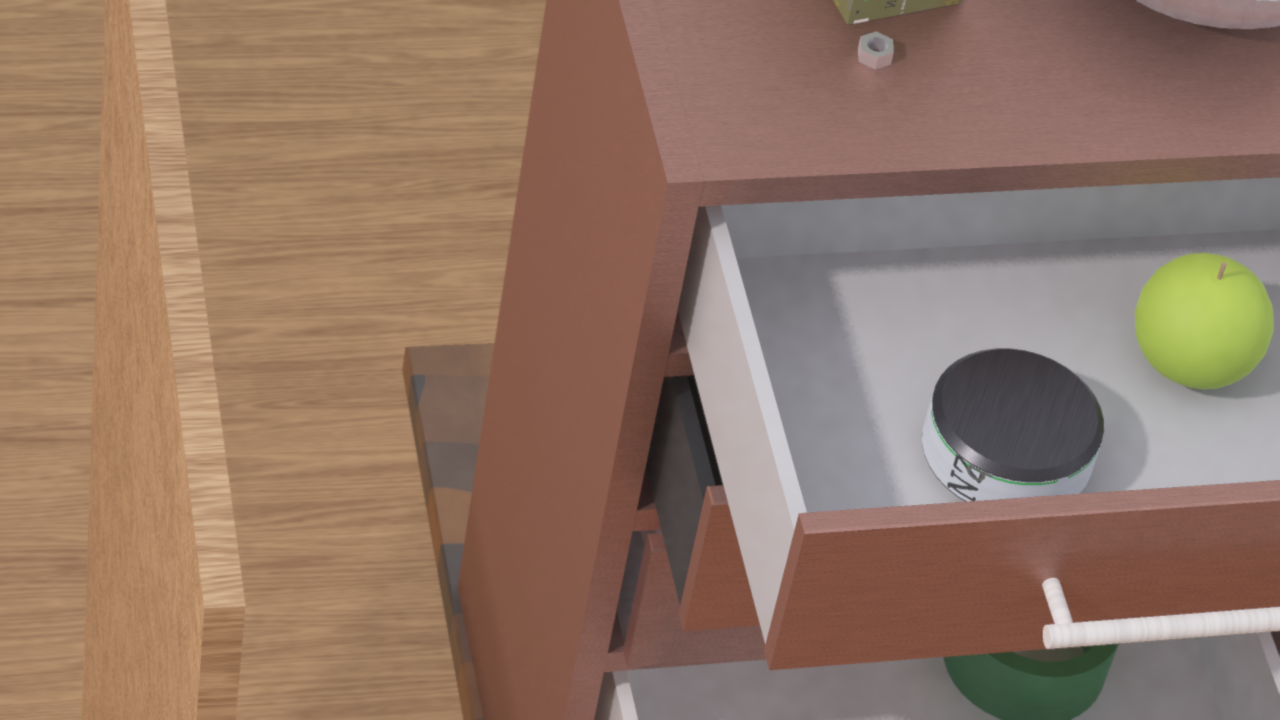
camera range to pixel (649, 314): 1.8 metres
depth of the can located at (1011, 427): 1.8 metres
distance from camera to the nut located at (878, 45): 1.9 metres
